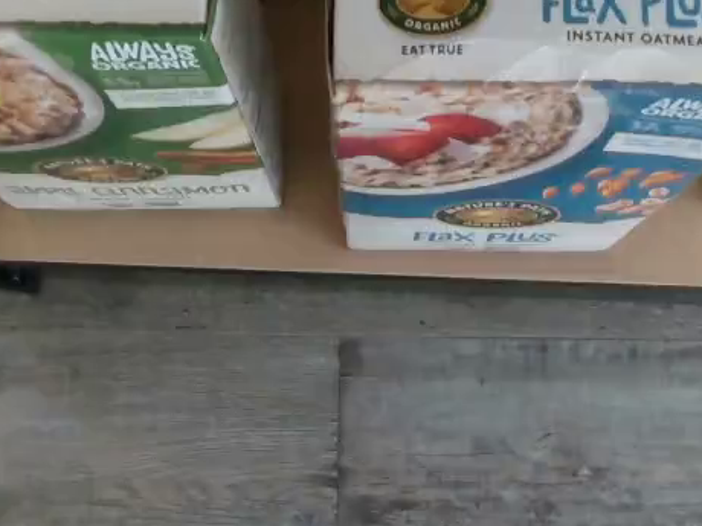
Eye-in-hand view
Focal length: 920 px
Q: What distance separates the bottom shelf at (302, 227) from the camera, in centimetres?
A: Approx. 44.9 cm
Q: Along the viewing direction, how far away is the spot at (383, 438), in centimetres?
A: Approx. 51.2 cm
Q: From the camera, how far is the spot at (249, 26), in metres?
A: Approx. 0.319 m
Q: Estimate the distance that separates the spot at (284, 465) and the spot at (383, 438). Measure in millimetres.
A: Approx. 57 mm
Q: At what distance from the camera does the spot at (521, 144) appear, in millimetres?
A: Approx. 293 mm
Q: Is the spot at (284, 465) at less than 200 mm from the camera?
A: No
